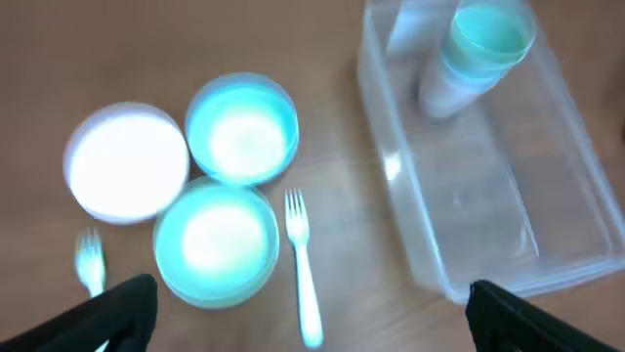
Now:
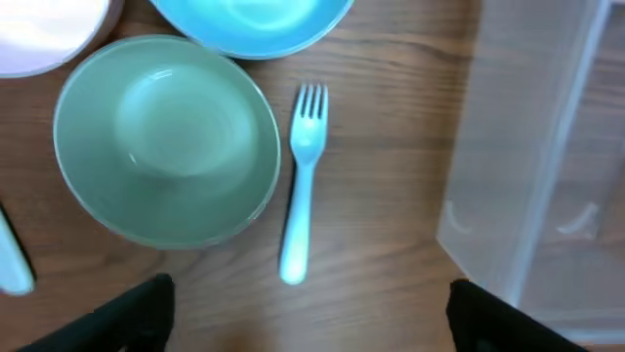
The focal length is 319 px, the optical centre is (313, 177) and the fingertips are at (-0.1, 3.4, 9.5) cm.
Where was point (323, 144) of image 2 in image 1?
[308, 229]
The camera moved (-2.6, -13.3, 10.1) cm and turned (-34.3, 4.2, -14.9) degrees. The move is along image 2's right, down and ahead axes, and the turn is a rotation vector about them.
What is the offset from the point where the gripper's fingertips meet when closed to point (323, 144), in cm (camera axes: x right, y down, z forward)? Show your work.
Same point in image 1: (308, 229)
Lens distortion: small
With the camera's turn undone = (308, 229) rotated by (34.3, -4.2, 14.9) degrees = (295, 23)
Disparity in y = 23 - 144 = -121 px
Pixels from centre = 23 - 177 = -154 px
Depth = (focal length * move down - pixels from centre * move ahead) / disparity = (319 * (-13.3) - (-154) * 10.1) / (-121) = (-4242.7 - (-1555.4)) / (-121) = -2687.3 / (-121) = 22.2 cm
Right of the camera = (x - centre x) * depth / focal length = (323 - 313) * 22.2 / 319 = 0.7 cm
Down from the camera = (y - centre y) * depth / focal length = (144 - 177) * 22.2 / 319 = -2.3 cm
From the fingertips = (right, down, depth) - fingertips = (0.7, -2.3, 22.2) - (-0.1, 3.4, 9.5) = (0.8, -5.7, 12.7) cm
Between the fingers? no
